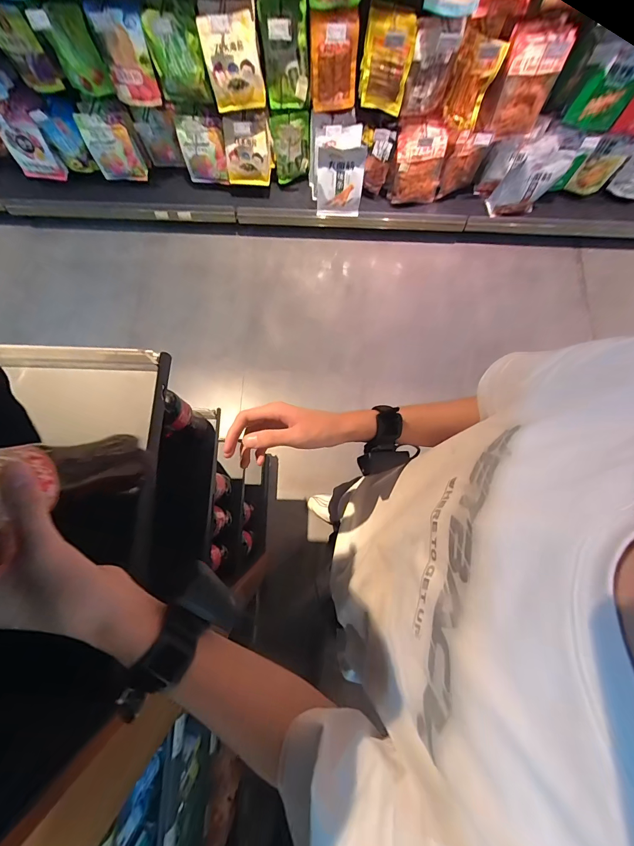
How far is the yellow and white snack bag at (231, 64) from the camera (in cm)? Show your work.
Edge pixels: (223, 0), (238, 112)
Physical size ~ 42.7 cm
Size in pixels = sqrt((238 - 223)**2 + (112 - 0)**2) = 113 px
Focal length ~ 350 px
Distance = focal length * physical size / size in pixels = 350 * 42.7 / 113 = 132.3 cm
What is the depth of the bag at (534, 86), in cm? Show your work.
Edge pixels: (552, 20), (497, 140)
Physical size ~ 47.6 cm
Size in pixels = sqrt((552 - 497)**2 + (140 - 20)**2) = 132 px
Distance = focal length * physical size / size in pixels = 350 * 47.6 / 132 = 126.2 cm
